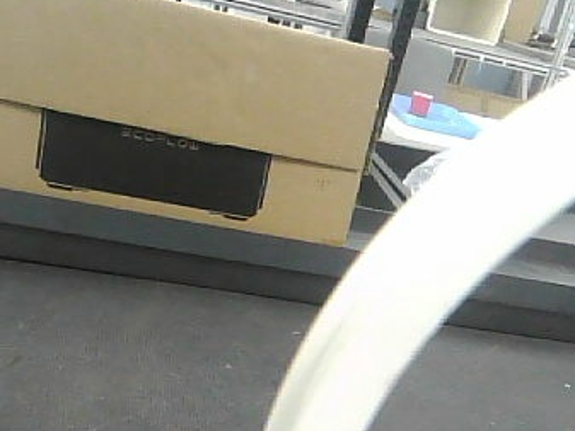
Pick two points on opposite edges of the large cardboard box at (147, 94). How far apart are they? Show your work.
Actual size ~ 21.8 cm
Edges: (127, 209), (164, 1)
Size in the image = sqrt((164 - 127)**2 + (209 - 1)**2) = 211 px
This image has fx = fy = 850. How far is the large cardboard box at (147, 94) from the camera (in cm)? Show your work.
Distance from the camera = focal length * actual size / size in the image = 850 * 21.8 / 211 = 87.8 cm
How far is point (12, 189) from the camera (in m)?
0.890
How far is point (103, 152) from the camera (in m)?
0.911
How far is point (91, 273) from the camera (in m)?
0.941
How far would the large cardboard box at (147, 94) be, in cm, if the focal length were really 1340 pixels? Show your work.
Distance from the camera = focal length * actual size / size in the image = 1340 * 21.8 / 211 = 138.4 cm
